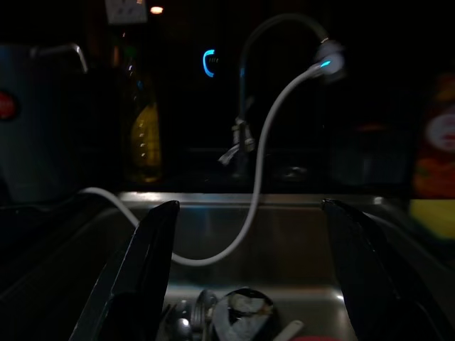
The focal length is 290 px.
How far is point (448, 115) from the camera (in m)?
0.43
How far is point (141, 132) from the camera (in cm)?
57.6
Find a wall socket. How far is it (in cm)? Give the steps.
Position in the image: (122, 11)
Endpoints: (106, 12), (146, 12)
Size in pixels = 146 - 106 = 40 px
Real size ≈ 8.0 cm
Distance = focal length × real size / size in pixels = 290 × 8.0 / 40 = 58.0 cm
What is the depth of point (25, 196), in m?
0.46
